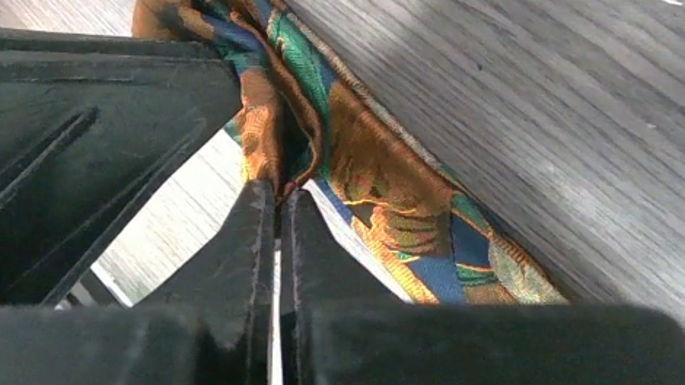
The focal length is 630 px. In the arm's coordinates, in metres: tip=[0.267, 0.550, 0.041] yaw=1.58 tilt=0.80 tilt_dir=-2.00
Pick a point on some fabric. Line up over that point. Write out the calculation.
Fabric: at (315, 131)
Where the gripper would land: (309, 173)
Error right in the image ~ -0.001 m
Error up in the image ~ 0.011 m
Image right, in the arm's axes = (cos(yaw), sin(yaw)) = (cos(1.58), sin(1.58)) = (-0.009, 1.000)
Image up, in the arm's axes = (-sin(yaw), cos(yaw)) = (-1.000, -0.009)
Move = error right * image right + error up * image up = -0.001 * (-0.009, 1.000) + 0.011 * (-1.000, -0.009) = (-0.011, -0.001) m
New position = tip + move = (0.267, 0.550) + (-0.011, -0.001) = (0.256, 0.549) m
Distance to move = sqrt((-0.011)**2 + (-0.001)**2) = 0.011 m
Lined up before the move (within 0.02 m)? 0.011 < 0.02, so yes
